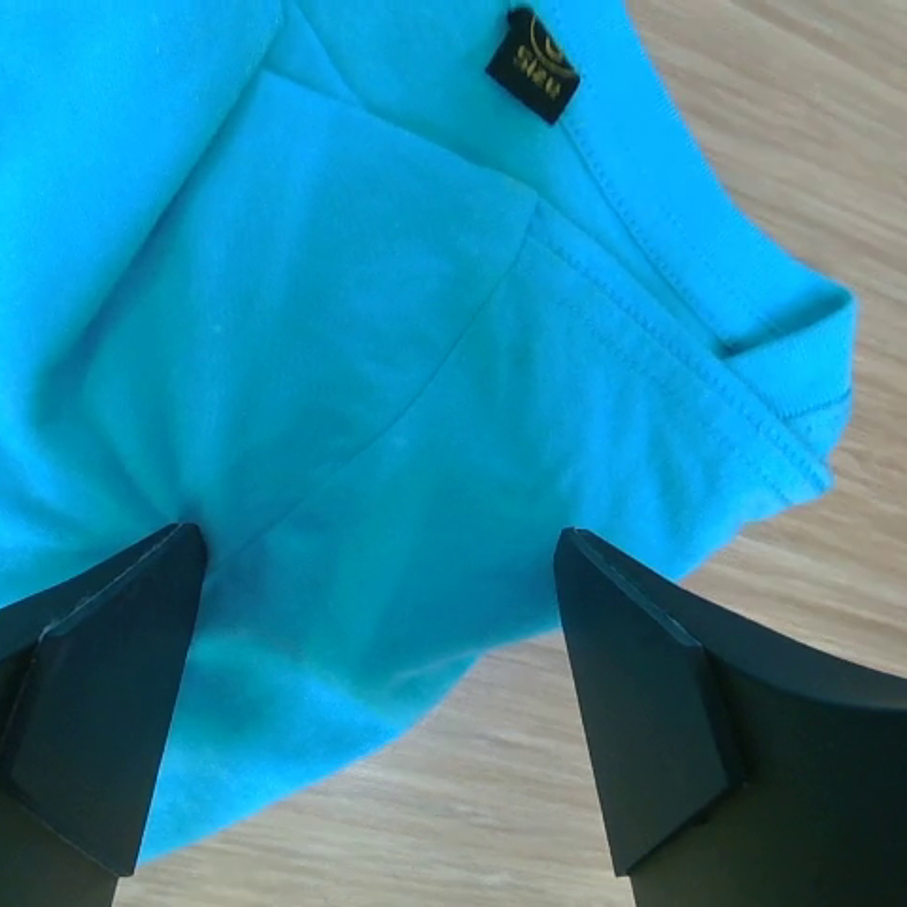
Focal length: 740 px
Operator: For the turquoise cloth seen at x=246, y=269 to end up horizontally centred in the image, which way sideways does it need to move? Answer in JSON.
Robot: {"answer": "right"}
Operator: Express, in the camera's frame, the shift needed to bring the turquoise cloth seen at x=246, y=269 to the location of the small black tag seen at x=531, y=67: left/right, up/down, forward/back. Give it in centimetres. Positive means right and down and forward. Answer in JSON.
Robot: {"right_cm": 5, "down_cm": -4, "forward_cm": 0}
